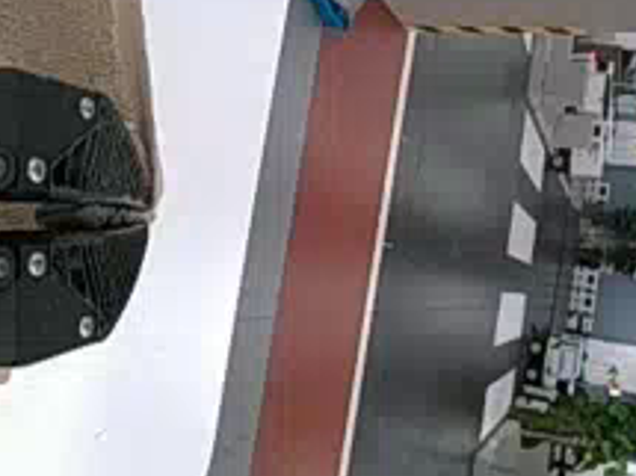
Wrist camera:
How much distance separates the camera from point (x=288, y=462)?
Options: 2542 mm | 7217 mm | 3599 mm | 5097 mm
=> 2542 mm
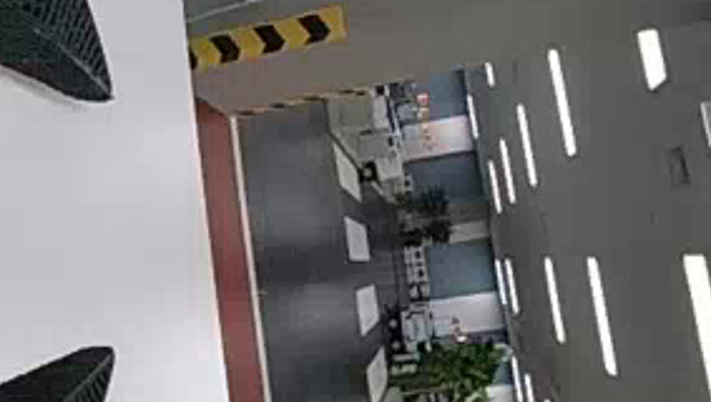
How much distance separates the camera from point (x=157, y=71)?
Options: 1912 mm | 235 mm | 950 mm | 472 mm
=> 472 mm
